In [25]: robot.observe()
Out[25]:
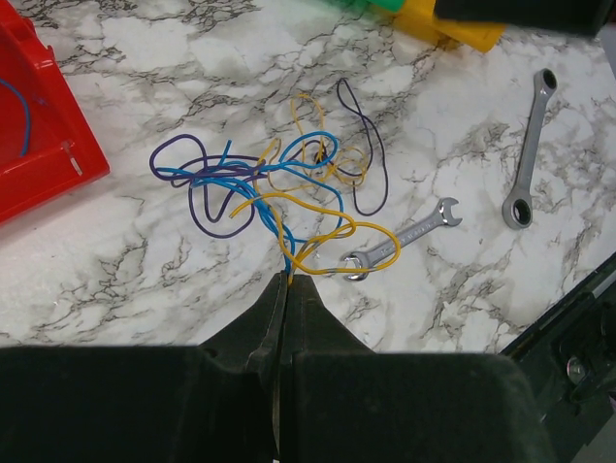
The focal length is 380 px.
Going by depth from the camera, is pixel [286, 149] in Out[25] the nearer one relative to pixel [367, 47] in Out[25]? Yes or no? Yes
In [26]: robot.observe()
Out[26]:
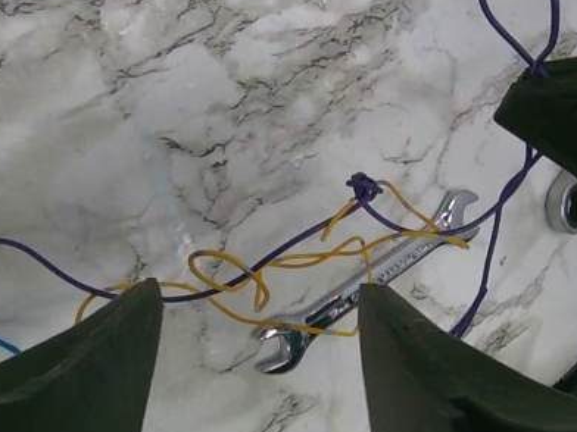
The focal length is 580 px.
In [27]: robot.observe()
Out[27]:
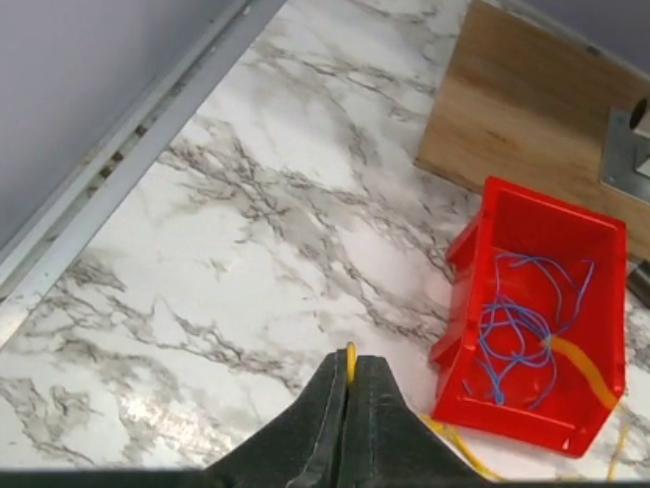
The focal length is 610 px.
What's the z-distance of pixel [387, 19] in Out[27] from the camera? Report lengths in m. 0.614
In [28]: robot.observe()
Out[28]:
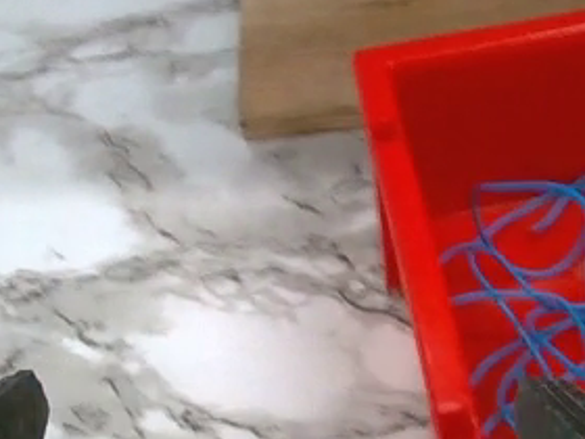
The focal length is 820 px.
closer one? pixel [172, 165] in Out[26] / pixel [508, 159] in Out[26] pixel [172, 165] in Out[26]
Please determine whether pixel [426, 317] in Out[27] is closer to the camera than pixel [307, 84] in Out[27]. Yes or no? Yes
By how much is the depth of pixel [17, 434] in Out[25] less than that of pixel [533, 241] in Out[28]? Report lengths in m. 0.259
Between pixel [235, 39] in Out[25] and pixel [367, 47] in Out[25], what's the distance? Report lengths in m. 0.132
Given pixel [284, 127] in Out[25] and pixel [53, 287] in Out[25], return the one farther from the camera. pixel [284, 127] in Out[25]
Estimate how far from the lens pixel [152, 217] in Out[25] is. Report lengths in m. 0.255
